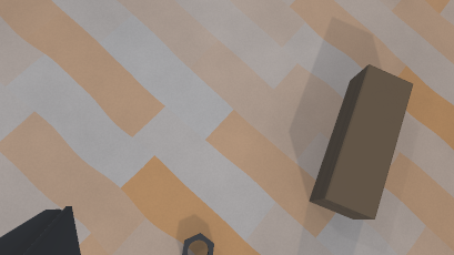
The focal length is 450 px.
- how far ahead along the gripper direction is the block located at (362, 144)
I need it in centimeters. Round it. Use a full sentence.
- The fingertips would draw even with the block located at (362, 144) after a forward move of 9 centimeters.
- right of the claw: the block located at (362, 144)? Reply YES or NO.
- YES
